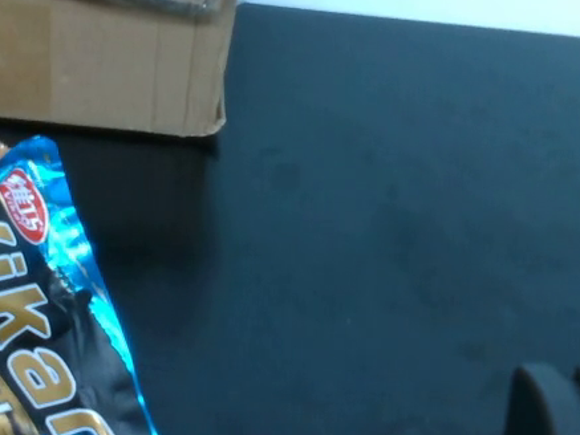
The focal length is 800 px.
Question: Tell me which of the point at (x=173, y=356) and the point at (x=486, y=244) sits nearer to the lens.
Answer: the point at (x=173, y=356)

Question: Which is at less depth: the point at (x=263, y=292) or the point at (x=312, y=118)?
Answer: the point at (x=263, y=292)

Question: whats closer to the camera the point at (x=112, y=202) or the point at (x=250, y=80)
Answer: the point at (x=112, y=202)

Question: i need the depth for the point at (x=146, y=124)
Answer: 19.0 inches

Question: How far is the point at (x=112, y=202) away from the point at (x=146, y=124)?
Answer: 2.6 inches

